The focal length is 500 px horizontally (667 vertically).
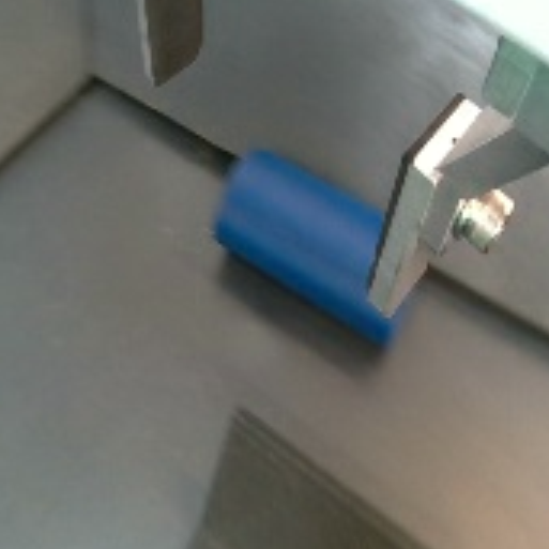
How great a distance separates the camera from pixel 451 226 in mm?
118

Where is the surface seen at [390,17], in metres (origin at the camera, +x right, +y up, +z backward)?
(0.063, 0.106, -0.279)

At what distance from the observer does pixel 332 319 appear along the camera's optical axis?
0.873 ft

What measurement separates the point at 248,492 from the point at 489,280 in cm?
15.1

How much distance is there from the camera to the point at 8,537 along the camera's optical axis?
0.202 metres

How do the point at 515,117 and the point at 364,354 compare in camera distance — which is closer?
the point at 515,117

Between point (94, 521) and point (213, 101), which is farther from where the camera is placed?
point (213, 101)

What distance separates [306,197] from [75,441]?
0.141m

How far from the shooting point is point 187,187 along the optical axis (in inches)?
12.11

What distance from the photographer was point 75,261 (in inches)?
10.81

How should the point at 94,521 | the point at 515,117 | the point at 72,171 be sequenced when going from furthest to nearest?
the point at 72,171, the point at 94,521, the point at 515,117

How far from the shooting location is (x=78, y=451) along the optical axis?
0.223m

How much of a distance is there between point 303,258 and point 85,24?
0.217 metres

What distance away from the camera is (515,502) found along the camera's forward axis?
0.224 m

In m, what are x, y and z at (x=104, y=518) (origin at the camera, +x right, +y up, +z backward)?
(-0.072, -0.078, -0.209)

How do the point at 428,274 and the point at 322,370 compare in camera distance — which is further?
the point at 428,274

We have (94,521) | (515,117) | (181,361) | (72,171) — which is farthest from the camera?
(72,171)

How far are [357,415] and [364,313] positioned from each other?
36 mm

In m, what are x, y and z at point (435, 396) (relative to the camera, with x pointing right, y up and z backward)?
(0.076, -0.044, -0.247)

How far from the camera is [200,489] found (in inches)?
8.59

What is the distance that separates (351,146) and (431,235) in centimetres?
17.2

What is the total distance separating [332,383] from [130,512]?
103 millimetres

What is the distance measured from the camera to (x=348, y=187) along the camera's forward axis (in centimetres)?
28.7
